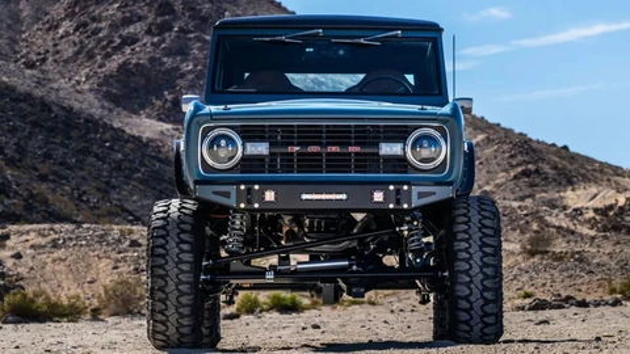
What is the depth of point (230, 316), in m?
21.844
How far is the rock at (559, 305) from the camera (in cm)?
2068.8
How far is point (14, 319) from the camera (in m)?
21.156
